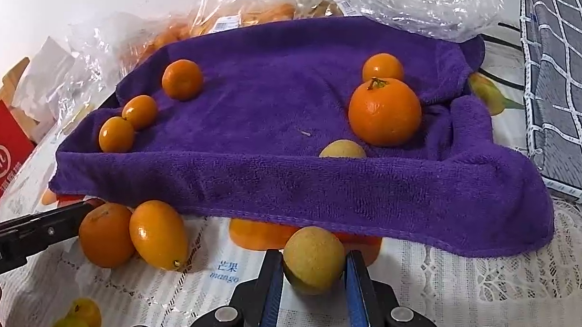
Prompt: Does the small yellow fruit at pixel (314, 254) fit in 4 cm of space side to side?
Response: Yes

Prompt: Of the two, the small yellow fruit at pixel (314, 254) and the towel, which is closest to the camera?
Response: small yellow fruit

